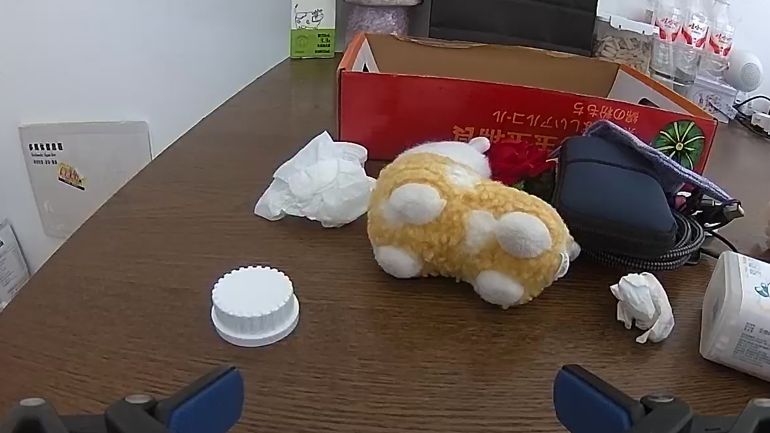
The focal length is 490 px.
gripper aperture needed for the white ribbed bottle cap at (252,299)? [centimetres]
3.9
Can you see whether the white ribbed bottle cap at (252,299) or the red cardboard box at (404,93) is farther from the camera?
red cardboard box
